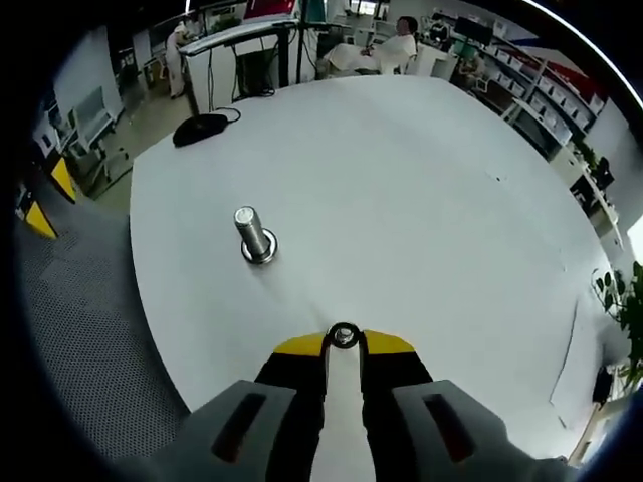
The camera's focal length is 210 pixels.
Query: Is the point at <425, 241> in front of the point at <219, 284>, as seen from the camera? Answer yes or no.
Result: No.
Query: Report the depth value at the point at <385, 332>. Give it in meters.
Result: 0.179 m.
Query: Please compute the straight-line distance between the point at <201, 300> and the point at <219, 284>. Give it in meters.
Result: 0.026 m.
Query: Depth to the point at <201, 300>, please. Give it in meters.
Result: 0.173 m.
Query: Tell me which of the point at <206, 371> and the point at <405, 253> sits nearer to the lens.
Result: The point at <206, 371>.
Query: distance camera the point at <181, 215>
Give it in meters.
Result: 0.215 m.
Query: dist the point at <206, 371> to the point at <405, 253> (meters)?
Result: 0.236 m.
